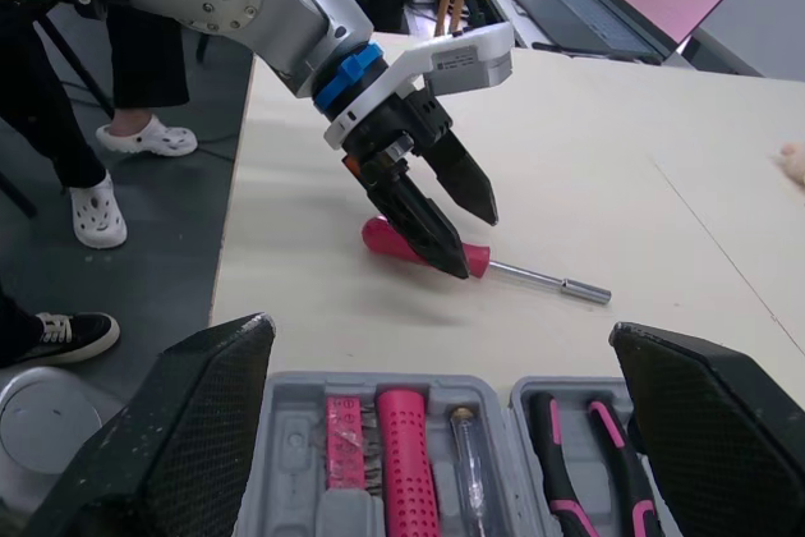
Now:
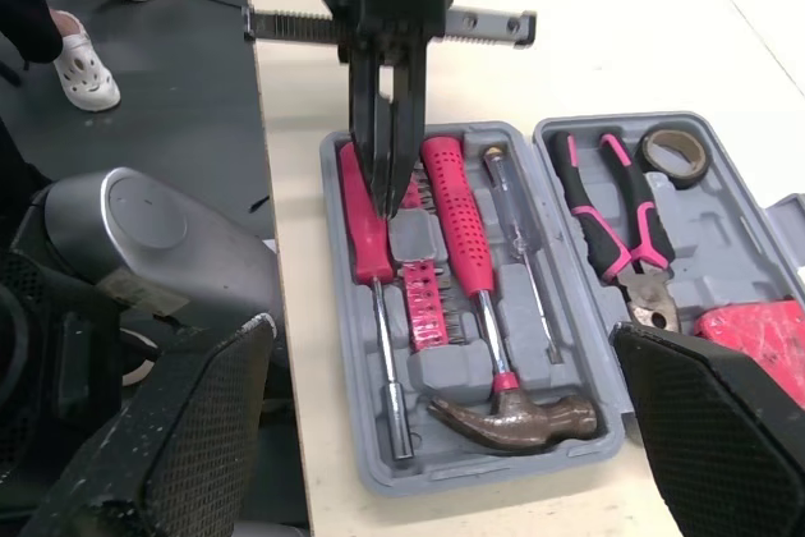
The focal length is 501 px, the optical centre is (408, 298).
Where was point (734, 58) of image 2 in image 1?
[730, 310]
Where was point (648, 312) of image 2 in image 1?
out of view
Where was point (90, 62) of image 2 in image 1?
[105, 202]
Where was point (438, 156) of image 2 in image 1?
[395, 416]
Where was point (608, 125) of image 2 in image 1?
[598, 389]
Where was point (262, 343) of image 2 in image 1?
on the gripper
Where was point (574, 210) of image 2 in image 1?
[554, 505]
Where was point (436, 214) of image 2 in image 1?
[381, 496]
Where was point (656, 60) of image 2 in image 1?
[649, 306]
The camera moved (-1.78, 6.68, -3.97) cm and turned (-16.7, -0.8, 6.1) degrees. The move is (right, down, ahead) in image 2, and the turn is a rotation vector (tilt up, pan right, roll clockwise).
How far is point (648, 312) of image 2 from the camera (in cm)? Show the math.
Same point in image 1: out of view, so can't triangulate
Depth by eye ≈ 25.2 cm
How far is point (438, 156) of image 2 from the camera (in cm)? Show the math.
Same point in image 1: (395, 416)
Lens distortion: small
Corrected for the turn = (395, 416) rotated by (16.7, 0.8, -6.1) degrees = (407, 268)
Parallax in y = 268 − 156 = 112 px
Pixels from centre = 268 − 298 = -30 px
Depth = (focal length × move down − pixels from centre × move ahead) / parallax = (501 × 6.68 − (-30) × (-3.97)) / 112 = (3346.68 − 119.1) / 112 = 3227.58 / 112 = 28.8 cm
